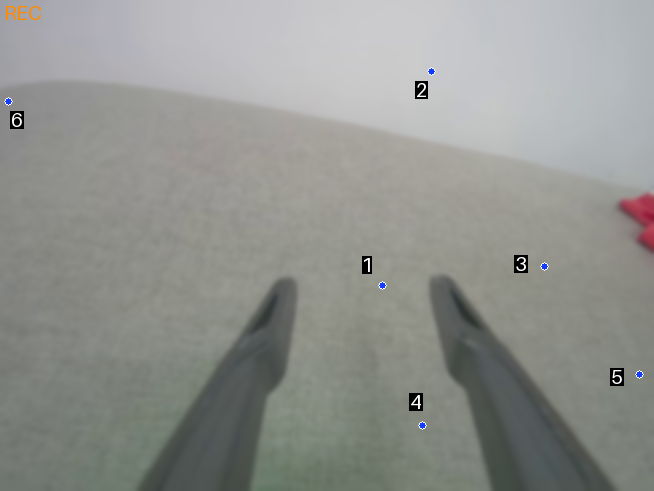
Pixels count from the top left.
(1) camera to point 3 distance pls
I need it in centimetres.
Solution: 21.8
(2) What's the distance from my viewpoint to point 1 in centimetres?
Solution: 18.8
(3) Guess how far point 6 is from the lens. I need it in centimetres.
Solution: 31.9
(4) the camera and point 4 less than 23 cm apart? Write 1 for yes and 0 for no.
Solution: 1
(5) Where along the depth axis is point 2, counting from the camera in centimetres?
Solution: 46.8
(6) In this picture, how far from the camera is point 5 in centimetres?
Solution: 16.7
